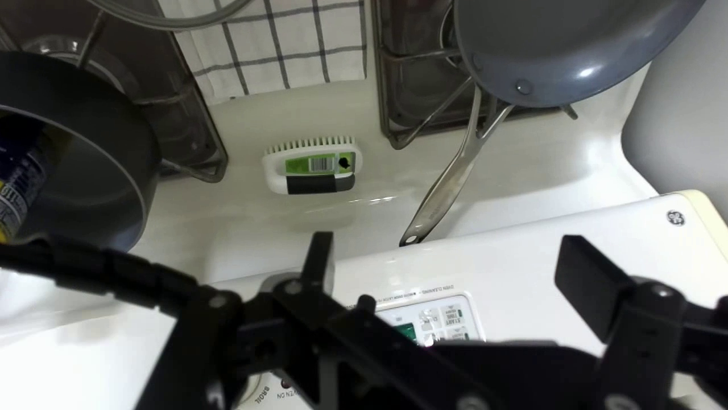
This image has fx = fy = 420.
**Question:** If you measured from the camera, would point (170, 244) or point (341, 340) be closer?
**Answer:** point (341, 340)

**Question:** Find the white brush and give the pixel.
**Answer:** (313, 165)

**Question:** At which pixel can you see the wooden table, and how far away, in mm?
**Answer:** Can't see any wooden table.

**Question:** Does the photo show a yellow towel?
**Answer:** No.

